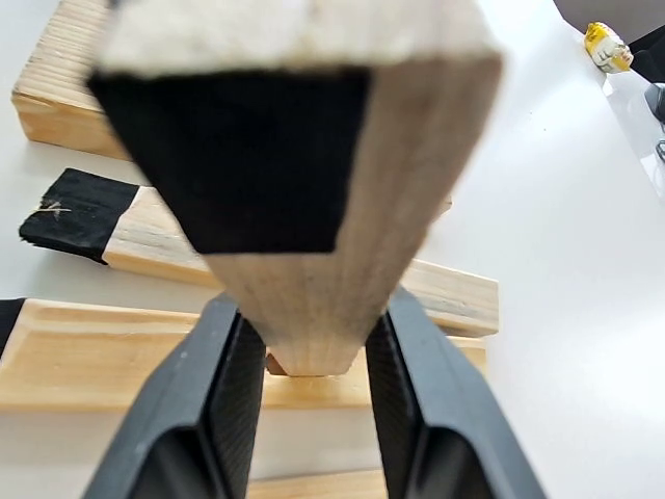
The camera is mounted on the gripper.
### Tell me the distance between the camera and point (393, 263). Answer in m. Round it. Leave out the unit.
0.05

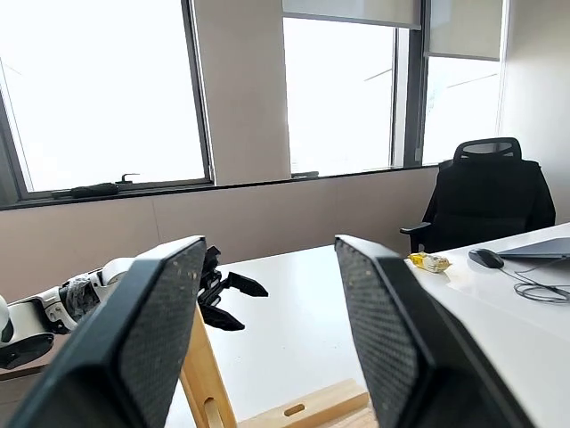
### Tell me the distance between the camera and point (357, 338). Answer in m. Round it. Leave out the unit.
0.09

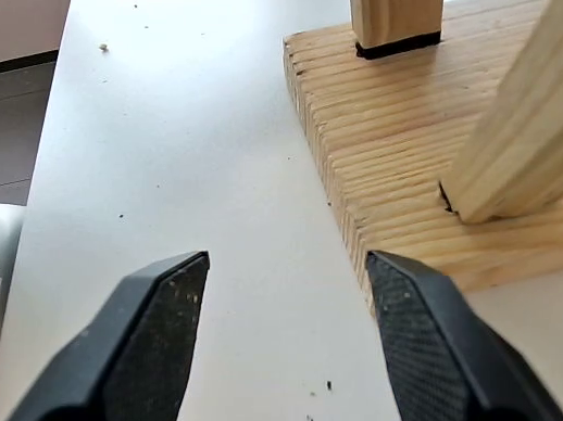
### Tell me the distance between the camera and point (240, 157). Answer in m. Round it. Leave out the unit.
0.17

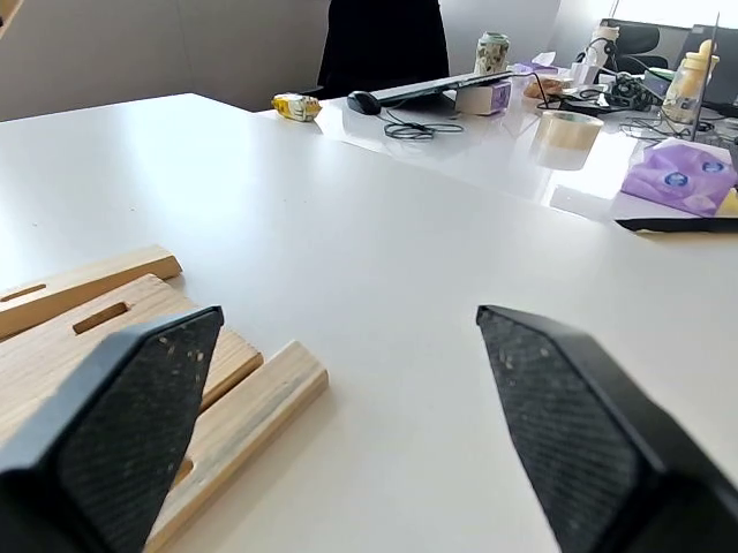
### Tell me the distance between the camera and point (543, 393). Answer in m. Round it. Leave out the unit.
0.07

